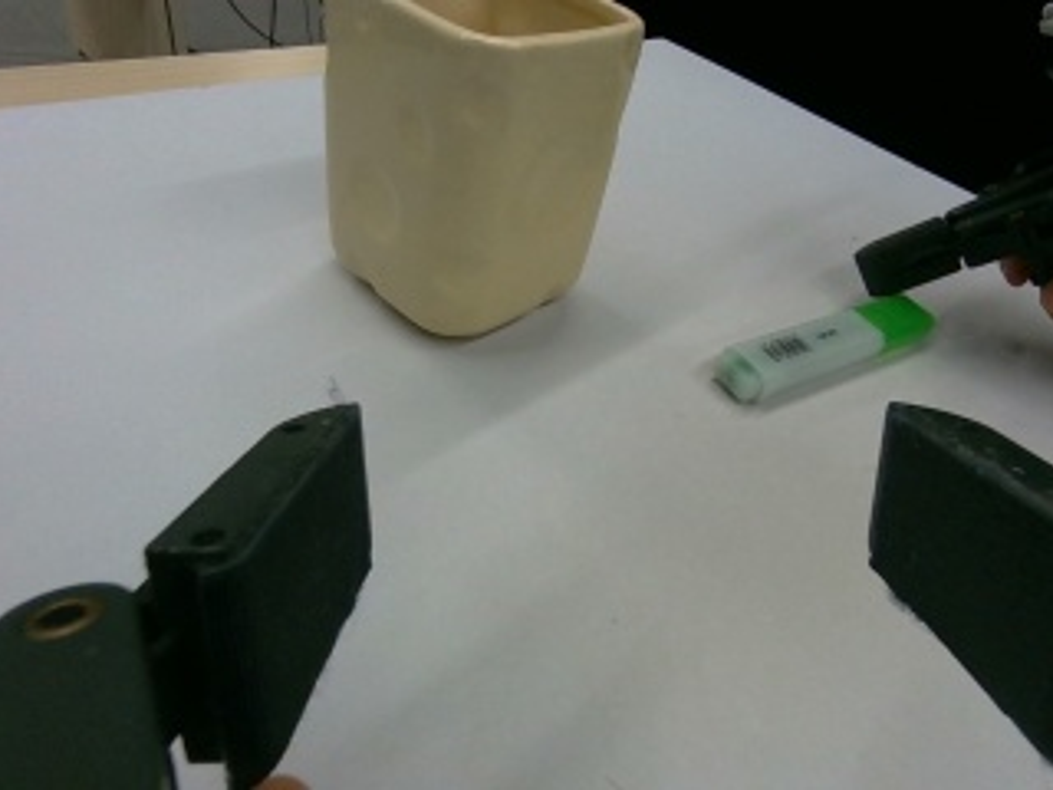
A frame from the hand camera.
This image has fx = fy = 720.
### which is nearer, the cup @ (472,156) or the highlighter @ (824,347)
cup

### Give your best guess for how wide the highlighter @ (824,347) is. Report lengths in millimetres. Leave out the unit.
25

